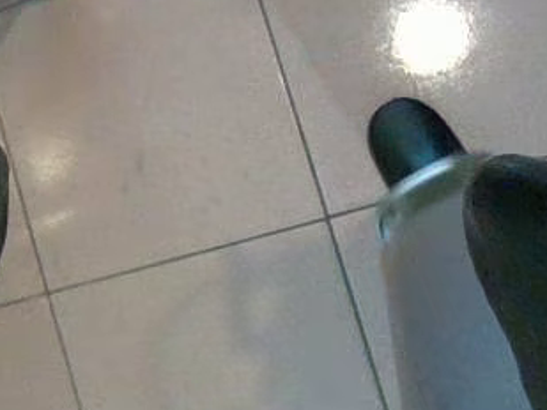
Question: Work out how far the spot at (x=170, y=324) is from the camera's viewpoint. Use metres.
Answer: 0.708 m

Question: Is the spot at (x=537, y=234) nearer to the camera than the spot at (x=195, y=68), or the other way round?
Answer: The spot at (x=537, y=234)

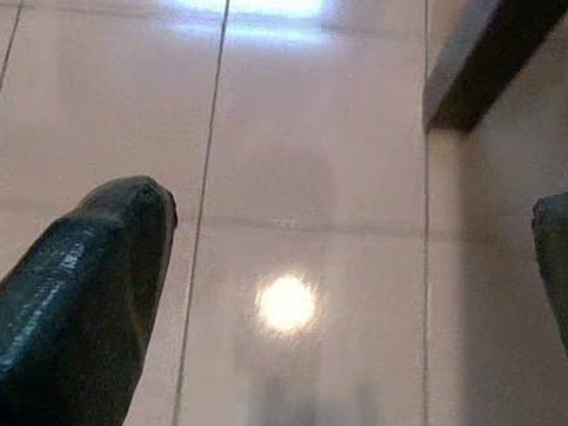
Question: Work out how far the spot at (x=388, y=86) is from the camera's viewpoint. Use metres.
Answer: 0.796 m

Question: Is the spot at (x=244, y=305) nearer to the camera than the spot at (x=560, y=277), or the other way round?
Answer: The spot at (x=560, y=277)

